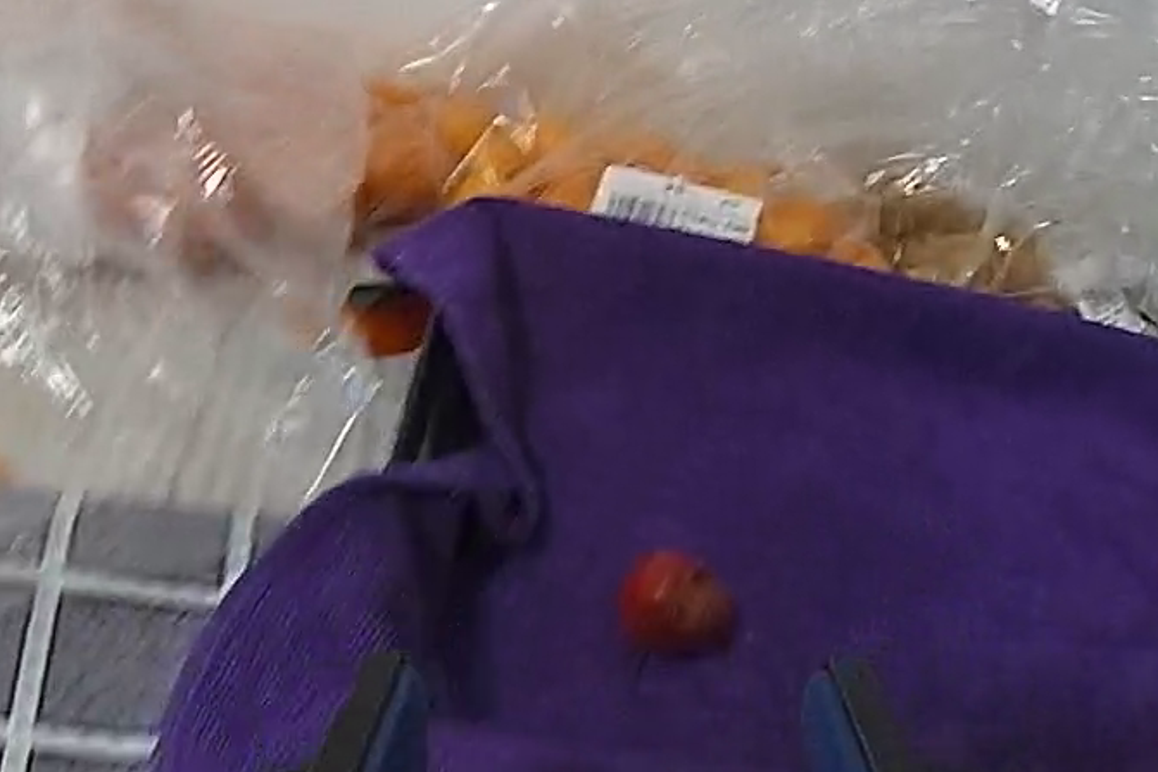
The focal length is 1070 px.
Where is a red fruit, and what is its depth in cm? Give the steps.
Pixel: (677, 600)
Opposite edges: (618, 602), (732, 602)
Span in pixels = 732 − 618 = 114 px
Real span ≈ 2.5 cm
Distance = focal length × real span / span in pixels = 1070 × 2.5 / 114 = 23.5 cm
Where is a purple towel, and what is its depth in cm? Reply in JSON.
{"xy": [979, 461], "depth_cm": 32.8}
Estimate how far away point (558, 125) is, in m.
0.378
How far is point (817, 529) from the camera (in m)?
0.285
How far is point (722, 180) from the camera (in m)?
0.380
